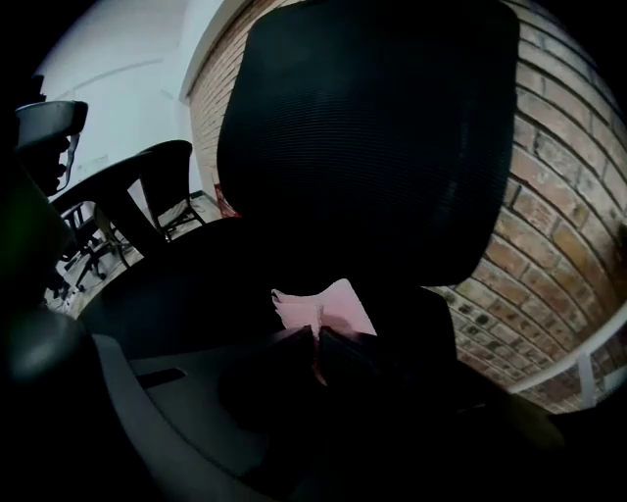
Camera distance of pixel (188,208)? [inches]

23.8 inches

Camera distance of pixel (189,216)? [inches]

25.2 inches

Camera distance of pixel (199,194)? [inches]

74.9 inches

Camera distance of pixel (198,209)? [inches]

59.4 inches

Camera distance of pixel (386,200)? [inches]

6.4 inches

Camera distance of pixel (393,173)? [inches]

5.7 inches

